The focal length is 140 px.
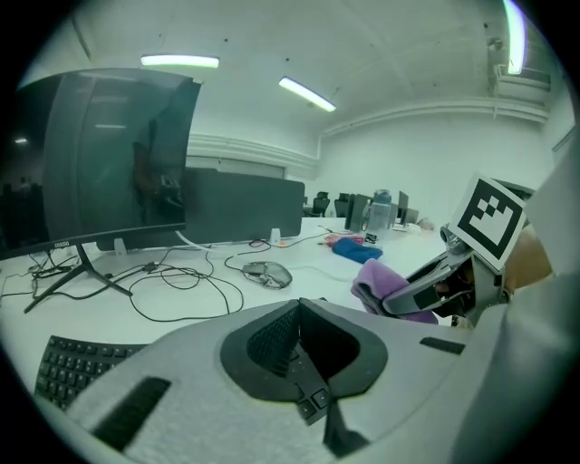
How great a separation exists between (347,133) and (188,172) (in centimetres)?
380.5

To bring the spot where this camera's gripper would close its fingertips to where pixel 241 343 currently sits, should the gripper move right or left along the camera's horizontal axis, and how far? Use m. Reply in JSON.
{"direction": "left", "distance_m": 0.033}

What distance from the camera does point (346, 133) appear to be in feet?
9.548

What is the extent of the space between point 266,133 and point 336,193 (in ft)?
7.355

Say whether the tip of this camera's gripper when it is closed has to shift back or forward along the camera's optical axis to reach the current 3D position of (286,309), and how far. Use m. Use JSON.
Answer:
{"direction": "back", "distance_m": 0.020}

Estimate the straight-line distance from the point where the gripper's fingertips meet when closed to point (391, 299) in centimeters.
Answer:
11.6

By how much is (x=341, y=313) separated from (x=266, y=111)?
12.581 ft

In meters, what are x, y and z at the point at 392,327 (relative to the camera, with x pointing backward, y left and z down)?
(-0.054, -0.051, 0.051)

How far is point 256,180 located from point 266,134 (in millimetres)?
3163

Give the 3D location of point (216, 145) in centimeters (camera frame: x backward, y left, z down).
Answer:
(-245.2, 173.0, -188.7)

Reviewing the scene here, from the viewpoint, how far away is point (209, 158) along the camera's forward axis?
265.5cm

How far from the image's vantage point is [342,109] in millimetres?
2517

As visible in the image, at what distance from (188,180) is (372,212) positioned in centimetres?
65.6

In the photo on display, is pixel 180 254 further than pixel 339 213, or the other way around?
pixel 339 213

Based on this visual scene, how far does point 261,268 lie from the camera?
280 mm

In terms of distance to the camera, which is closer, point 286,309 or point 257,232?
point 286,309

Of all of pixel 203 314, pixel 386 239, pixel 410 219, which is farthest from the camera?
pixel 410 219

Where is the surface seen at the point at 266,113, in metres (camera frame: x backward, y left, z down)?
(-2.574, 0.667, -2.755)

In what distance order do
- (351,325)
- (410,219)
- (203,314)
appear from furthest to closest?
(410,219) → (203,314) → (351,325)

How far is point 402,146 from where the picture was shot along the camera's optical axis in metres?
2.049

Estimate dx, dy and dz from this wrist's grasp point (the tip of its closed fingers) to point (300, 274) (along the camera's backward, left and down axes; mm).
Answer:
(-228, -4, 54)

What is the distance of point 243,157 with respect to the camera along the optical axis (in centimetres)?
293.9

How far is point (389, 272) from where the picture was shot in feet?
0.531

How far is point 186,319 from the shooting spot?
0.515 ft

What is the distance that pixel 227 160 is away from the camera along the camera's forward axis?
2.883 meters

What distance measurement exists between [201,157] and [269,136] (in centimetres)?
165.5

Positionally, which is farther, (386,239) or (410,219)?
(410,219)
